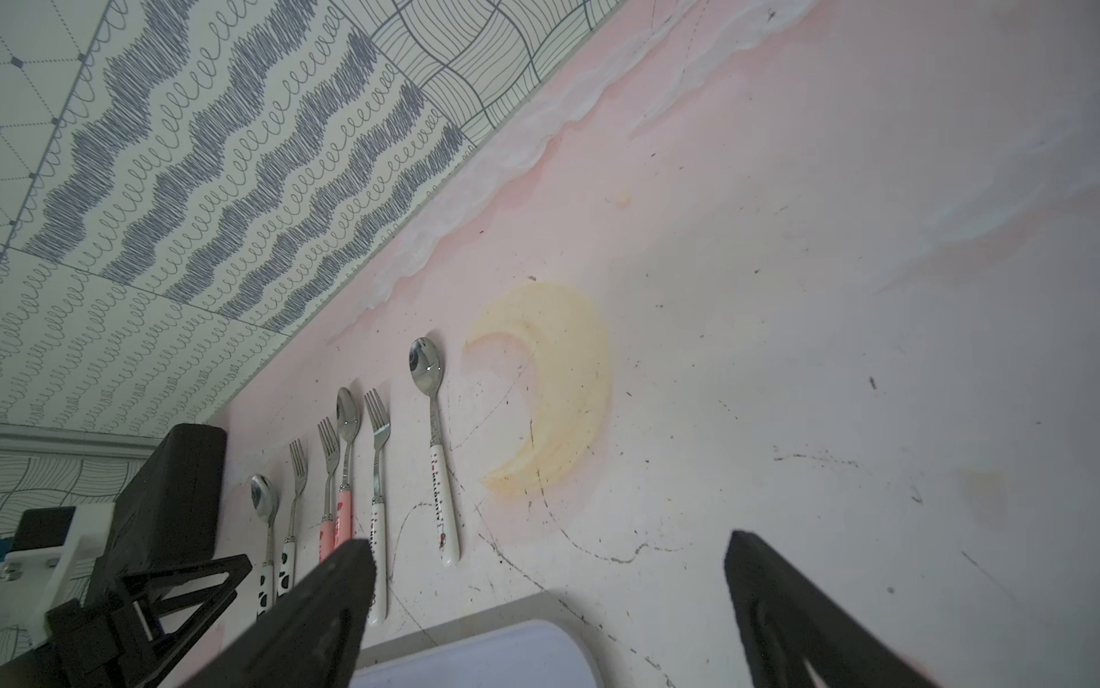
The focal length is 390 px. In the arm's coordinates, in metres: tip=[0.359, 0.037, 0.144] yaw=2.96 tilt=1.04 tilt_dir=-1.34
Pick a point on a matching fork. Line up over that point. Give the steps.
Matching fork: pixel (380, 419)
Spot straight below the gripper: (696, 548)
Error right in the image ~ -0.285 m
Error up in the image ~ 0.101 m
Image right, in the arm's axes = (cos(yaw), sin(yaw)) = (cos(2.96), sin(2.96)) = (-0.984, 0.181)
Image up, in the arm's axes = (-sin(yaw), cos(yaw)) = (-0.181, -0.984)
Move = error right * image right + error up * image up = -0.285 * (-0.984, 0.181) + 0.101 * (-0.181, -0.984) = (0.262, -0.151) m
Goal = tip + move = (0.359, 0.037) + (0.262, -0.151) = (0.621, -0.114) m
Distance to move = sqrt(0.262**2 + (-0.151)**2) = 0.302 m
Lined up to begin with (within 0.02 m)? 0.302 >= 0.02, so no
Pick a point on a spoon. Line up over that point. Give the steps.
Spoon: pixel (425, 362)
Spot straight below the gripper: (696, 548)
Error right in the image ~ -0.207 m
Error up in the image ~ 0.135 m
Image right, in the arm's axes = (cos(yaw), sin(yaw)) = (cos(2.96), sin(2.96)) = (-0.984, 0.181)
Image up, in the arm's axes = (-sin(yaw), cos(yaw)) = (-0.181, -0.984)
Move = error right * image right + error up * image up = -0.207 * (-0.984, 0.181) + 0.135 * (-0.181, -0.984) = (0.179, -0.170) m
Goal = tip + move = (0.359, 0.037) + (0.179, -0.170) = (0.538, -0.133) m
Distance to move = sqrt(0.179**2 + (-0.170)**2) = 0.247 m
Lined up to begin with (within 0.02 m)? 0.247 >= 0.02, so no
